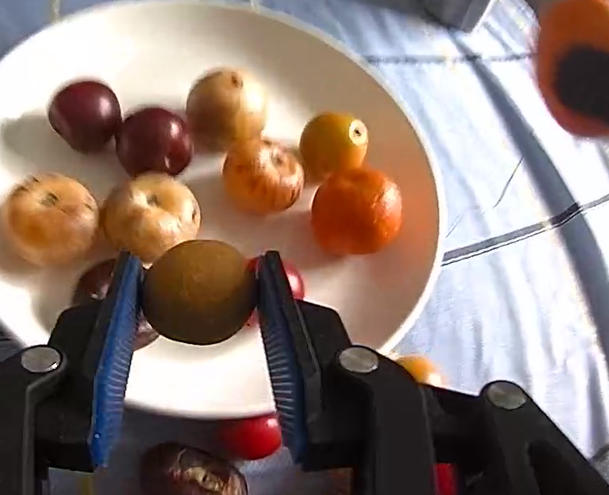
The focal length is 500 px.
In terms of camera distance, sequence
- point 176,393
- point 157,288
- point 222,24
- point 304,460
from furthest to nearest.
1. point 222,24
2. point 176,393
3. point 157,288
4. point 304,460

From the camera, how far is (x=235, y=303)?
0.383 feet

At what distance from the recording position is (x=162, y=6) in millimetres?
279

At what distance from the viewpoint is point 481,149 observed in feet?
1.147

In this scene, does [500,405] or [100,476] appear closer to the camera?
[500,405]

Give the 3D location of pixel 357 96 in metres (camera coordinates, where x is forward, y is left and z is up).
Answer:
(0.300, -0.035, 0.092)

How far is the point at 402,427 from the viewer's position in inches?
2.89

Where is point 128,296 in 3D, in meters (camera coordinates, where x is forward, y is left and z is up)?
(0.106, 0.039, -0.012)

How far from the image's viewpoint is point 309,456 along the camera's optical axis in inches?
3.02

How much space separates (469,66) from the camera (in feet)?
1.312

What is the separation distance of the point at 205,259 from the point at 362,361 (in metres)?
0.048

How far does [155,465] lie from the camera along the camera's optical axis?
0.170 m

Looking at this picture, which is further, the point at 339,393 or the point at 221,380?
the point at 221,380

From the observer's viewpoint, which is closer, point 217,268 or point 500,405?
point 500,405

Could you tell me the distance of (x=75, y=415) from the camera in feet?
0.233

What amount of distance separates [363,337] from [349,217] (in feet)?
0.185

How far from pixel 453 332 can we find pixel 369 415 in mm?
210

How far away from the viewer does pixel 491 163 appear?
0.346 meters

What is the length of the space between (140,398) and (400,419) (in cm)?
12.5

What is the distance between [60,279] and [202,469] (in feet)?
0.348

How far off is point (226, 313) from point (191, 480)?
92 mm

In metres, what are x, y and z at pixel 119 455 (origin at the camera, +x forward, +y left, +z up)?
(0.192, 0.074, -0.094)

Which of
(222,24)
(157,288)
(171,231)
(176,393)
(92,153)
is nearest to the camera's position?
(157,288)
